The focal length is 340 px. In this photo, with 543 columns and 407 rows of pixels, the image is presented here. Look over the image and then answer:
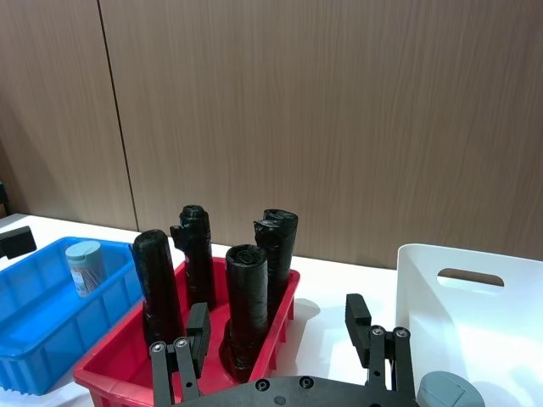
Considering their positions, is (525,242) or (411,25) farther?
(525,242)

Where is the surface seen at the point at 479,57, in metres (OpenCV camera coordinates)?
(0.288, -0.202, 0.454)

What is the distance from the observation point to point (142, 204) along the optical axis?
0.73 meters

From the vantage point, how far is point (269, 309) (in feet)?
1.46

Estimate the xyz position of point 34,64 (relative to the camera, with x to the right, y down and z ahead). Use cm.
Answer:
(-48.9, -29.1, 68.7)

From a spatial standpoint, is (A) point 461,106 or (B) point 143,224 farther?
(B) point 143,224

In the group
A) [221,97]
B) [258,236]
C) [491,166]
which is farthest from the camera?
[221,97]

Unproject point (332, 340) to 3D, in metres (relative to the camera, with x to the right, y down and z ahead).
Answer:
(0.084, 0.185, 0.450)

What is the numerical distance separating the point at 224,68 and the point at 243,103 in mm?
68

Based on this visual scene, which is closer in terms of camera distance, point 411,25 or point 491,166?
point 411,25

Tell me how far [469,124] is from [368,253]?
26.8 centimetres

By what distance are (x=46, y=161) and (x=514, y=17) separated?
0.92 metres

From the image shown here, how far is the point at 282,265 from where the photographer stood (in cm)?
43.5

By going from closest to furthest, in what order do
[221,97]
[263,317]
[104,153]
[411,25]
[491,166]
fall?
[263,317] < [411,25] < [491,166] < [221,97] < [104,153]

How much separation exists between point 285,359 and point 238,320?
0.383ft

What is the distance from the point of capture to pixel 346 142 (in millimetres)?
553

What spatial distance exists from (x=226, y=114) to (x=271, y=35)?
0.15 meters

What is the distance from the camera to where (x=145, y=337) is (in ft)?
1.30

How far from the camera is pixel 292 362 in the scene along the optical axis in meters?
0.42

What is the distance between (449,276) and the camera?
0.58 m

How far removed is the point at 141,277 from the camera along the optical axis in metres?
0.37

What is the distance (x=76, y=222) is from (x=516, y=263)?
87.6 centimetres

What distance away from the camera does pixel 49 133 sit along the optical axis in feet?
2.43
